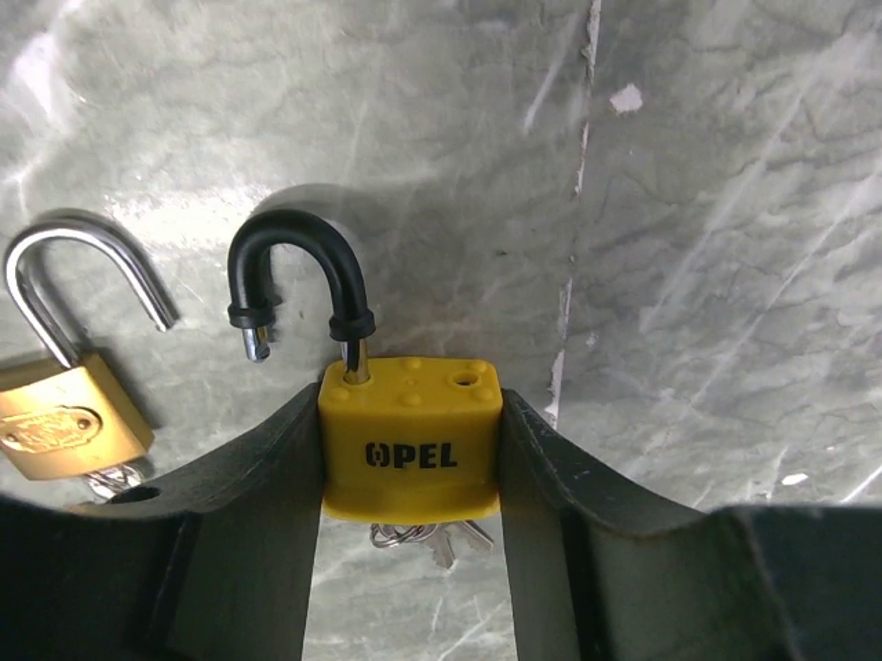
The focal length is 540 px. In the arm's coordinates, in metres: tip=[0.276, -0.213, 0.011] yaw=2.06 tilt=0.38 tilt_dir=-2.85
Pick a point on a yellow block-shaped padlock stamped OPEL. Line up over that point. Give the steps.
Yellow block-shaped padlock stamped OPEL: pixel (409, 452)
Spot straight below the gripper: (417, 397)
Gap right in the picture ≈ -0.003 m
Gap up in the picture ≈ 0.003 m
Picture right, in the arm's axes = (cos(yaw), sin(yaw)) = (cos(2.06), sin(2.06)) = (-0.470, 0.883)
Picture up, in the arm's axes = (-sin(yaw), cos(yaw)) = (-0.883, -0.470)
Move = gap right · picture right + gap up · picture up = -0.003 · (-0.470, 0.883) + 0.003 · (-0.883, -0.470) = (-0.001, -0.004) m
Target = tip + move = (0.276, -0.213) + (-0.001, -0.004) = (0.275, -0.217) m
Length of the move = √((-0.001)² + (-0.004)²) = 0.004 m
Already lined up (within 0.02 m)? 0.004 < 0.02, so yes
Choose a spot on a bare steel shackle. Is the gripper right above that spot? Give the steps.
Bare steel shackle: pixel (48, 329)
Spot straight below the gripper: (417, 397)
Gap right in the picture ≈ -0.093 m
Gap up in the picture ≈ 0.023 m
Picture right, in the arm's axes = (cos(yaw), sin(yaw)) = (cos(2.06), sin(2.06)) = (-0.470, 0.883)
Picture up, in the arm's axes = (-sin(yaw), cos(yaw)) = (-0.883, -0.470)
Move = gap right · picture right + gap up · picture up = -0.093 · (-0.470, 0.883) + 0.023 · (-0.883, -0.470) = (0.023, -0.093) m
Target = tip + move = (0.276, -0.213) + (0.023, -0.093) = (0.299, -0.306) m
Length of the move = √(0.023² + (-0.093)²) = 0.096 m
Lined up (within 0.02 m)? 0.096 ≥ 0.02, so no
